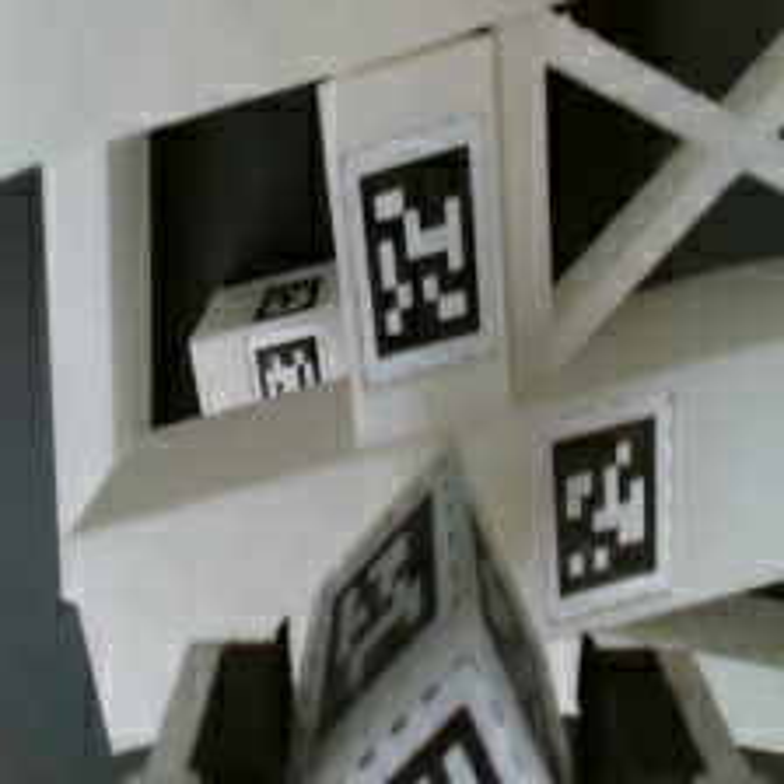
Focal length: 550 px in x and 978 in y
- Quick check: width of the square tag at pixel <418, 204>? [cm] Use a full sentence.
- For the square tag at pixel <418, 204>, the width is 2.4 cm.
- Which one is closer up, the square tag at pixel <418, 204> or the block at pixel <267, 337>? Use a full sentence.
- Comparing the square tag at pixel <418, 204> with the block at pixel <267, 337>, the nearer to the camera is the square tag.
